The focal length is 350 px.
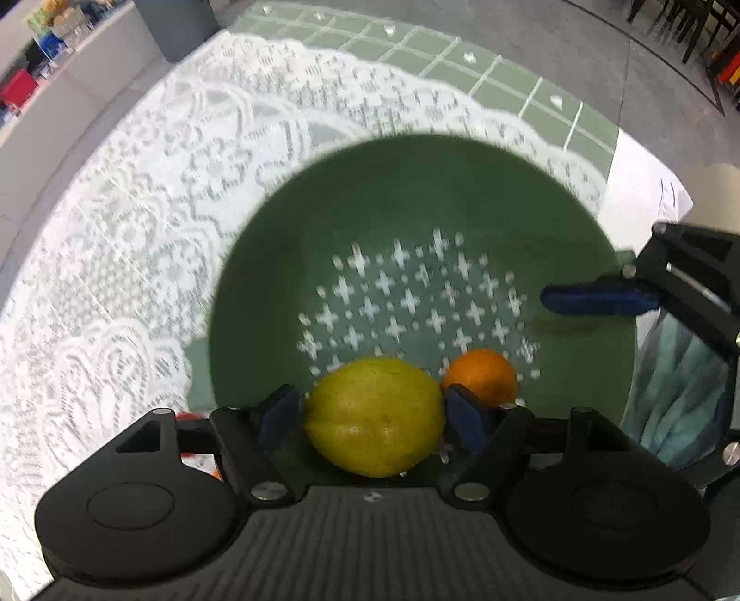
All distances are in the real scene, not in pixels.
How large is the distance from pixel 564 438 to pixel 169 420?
0.12 meters

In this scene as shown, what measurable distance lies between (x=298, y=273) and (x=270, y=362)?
0.05m

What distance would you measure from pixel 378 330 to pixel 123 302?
20.7 centimetres

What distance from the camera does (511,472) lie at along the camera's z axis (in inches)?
2.70

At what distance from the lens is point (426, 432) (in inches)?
5.73

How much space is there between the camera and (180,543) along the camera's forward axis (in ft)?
0.13

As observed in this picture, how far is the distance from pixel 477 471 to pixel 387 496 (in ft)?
0.07

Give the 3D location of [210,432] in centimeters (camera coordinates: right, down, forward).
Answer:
(-4.8, 3.6, 9.0)

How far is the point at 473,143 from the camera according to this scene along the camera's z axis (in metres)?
0.15

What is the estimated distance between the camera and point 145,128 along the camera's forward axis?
27.5 centimetres

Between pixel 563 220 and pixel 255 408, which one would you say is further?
pixel 563 220

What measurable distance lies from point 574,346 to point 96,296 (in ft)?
1.18

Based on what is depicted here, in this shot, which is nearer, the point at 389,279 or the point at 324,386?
the point at 324,386

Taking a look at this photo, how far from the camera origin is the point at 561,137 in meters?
0.25

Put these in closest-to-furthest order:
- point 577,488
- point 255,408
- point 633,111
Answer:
point 577,488
point 255,408
point 633,111

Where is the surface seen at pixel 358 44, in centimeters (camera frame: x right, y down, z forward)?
(-1.4, -27.8, 28.6)

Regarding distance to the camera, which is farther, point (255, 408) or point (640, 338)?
point (640, 338)

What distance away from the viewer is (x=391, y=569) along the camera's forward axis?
40 millimetres

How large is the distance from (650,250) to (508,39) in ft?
3.98

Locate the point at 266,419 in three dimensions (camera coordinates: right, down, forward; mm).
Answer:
(-36, 37, 109)

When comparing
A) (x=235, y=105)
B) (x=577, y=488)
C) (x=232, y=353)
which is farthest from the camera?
(x=235, y=105)

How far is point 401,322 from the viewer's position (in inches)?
8.45

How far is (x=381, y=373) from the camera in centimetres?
15.3
